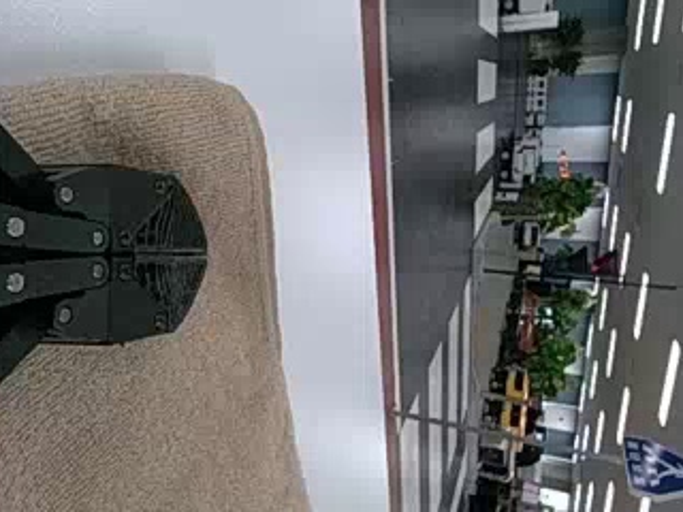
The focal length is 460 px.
Looking at the surface at (585, 161) and the surface at (383, 26), the camera sits closer to the surface at (383, 26).
The surface at (566, 62) sits 1197 centimetres from the camera.
The distance from the surface at (585, 161) to the surface at (434, 393) is 1042 centimetres.
